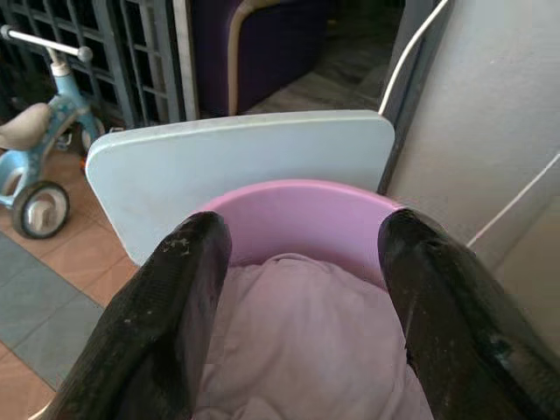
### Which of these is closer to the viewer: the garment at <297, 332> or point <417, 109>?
That's the garment at <297, 332>.

